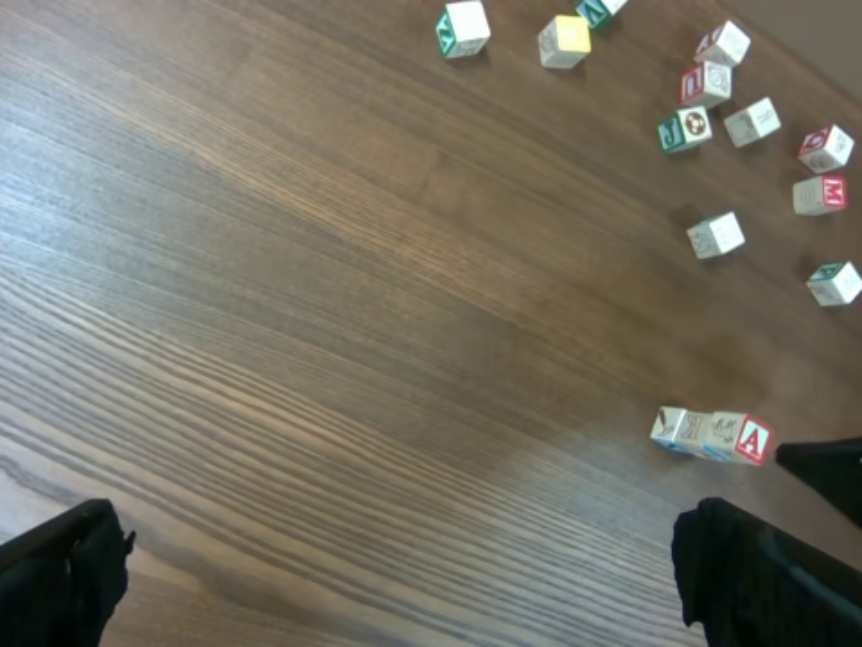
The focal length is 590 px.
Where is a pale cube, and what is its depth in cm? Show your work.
Pixel: (835, 284)
Edges: (824, 266), (847, 303)
Apparent span = sqrt((847 - 824)^2 + (303 - 266)^2) = 44 px
Actual span ≈ 4.0 cm
Depth = focal length * actual span / apparent span = 590 * 4.0 / 44 = 53.6 cm
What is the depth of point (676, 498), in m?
0.508
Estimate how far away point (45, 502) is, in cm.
37.4
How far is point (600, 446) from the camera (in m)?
0.491
